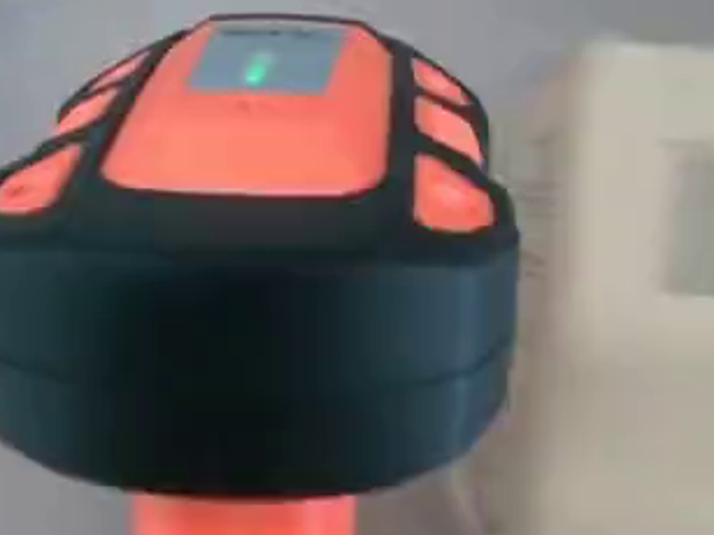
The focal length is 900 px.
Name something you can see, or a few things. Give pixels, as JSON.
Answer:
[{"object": "barcode scanner", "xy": [245, 240]}]

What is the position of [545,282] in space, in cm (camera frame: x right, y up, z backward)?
(5.5, -0.5, -27.0)

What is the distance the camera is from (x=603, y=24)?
18.88 inches

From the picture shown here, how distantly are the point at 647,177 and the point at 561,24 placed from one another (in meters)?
0.25

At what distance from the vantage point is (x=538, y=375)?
10.59 inches

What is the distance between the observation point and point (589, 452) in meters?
0.26

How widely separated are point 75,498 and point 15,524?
0.04 m

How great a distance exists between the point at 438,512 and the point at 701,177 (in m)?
0.29

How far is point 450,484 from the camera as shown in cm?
49.1

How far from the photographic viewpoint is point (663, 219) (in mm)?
253

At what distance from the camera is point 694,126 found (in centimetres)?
25.1

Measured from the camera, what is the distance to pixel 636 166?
9.93 inches

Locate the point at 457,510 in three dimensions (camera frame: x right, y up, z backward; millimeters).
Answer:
(55, -136, -493)

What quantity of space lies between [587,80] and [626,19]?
247 mm

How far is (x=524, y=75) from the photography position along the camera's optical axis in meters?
0.48
